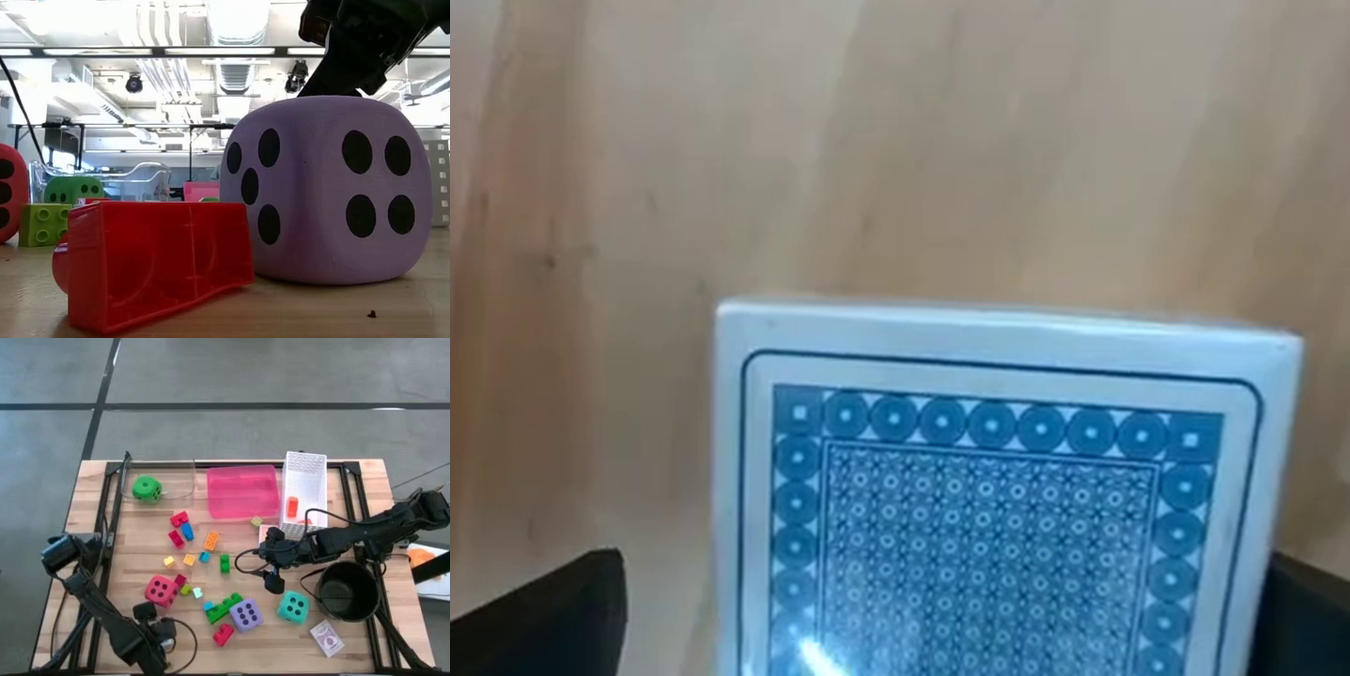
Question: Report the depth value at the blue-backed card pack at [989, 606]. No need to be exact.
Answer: The blue-backed card pack at [989, 606] appears at a camera distance of 10 cm.

